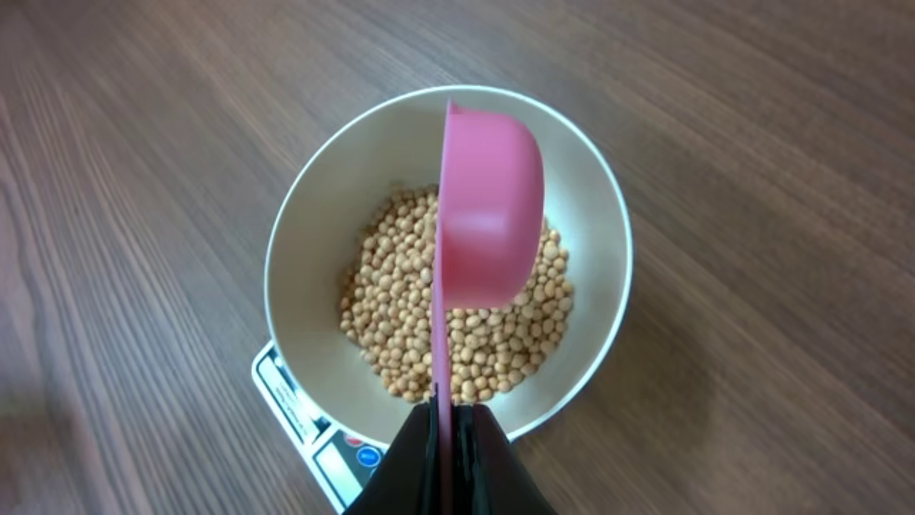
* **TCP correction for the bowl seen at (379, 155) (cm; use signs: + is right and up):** (-4.1, +1.7)
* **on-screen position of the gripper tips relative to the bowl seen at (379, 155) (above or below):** below
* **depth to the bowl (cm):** 25.0
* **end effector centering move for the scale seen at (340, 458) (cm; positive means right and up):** (-6.7, -15.3)
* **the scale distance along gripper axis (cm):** 12.8
